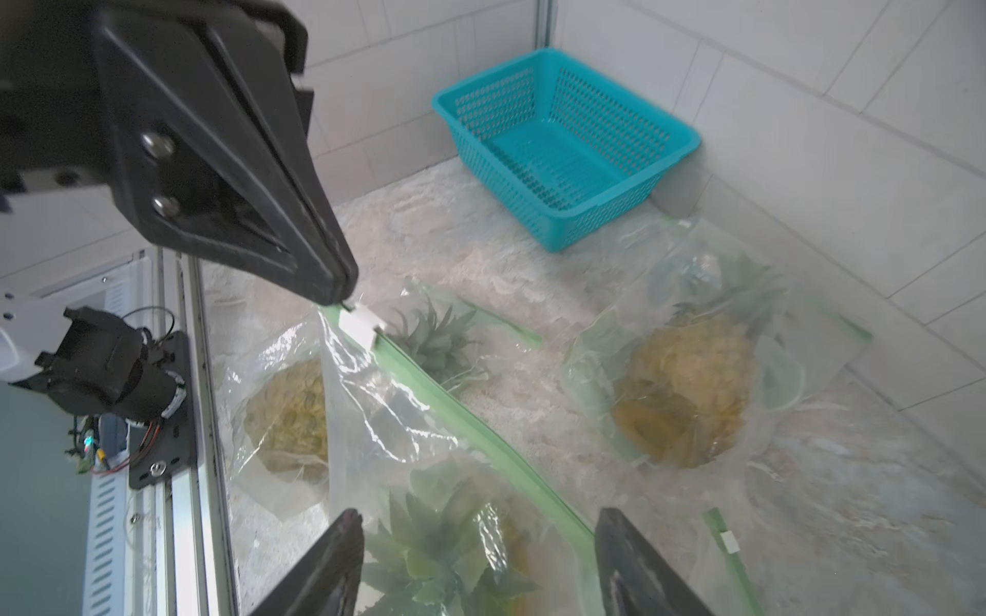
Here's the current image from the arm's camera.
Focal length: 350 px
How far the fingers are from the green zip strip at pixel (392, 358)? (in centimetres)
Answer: 6.1 cm
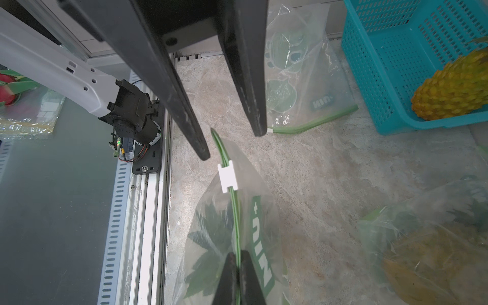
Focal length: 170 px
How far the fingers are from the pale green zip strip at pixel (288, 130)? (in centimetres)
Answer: 37.5 cm
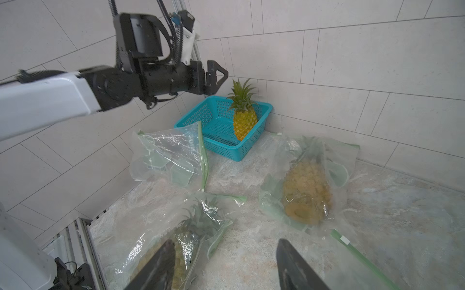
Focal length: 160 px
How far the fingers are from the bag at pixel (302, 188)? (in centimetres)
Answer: 32.0 cm
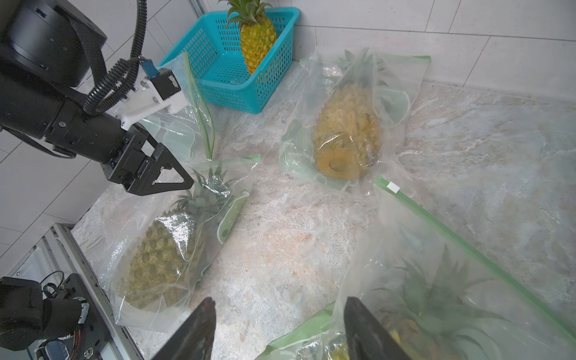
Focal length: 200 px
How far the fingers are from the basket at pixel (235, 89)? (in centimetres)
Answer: 42.7 cm
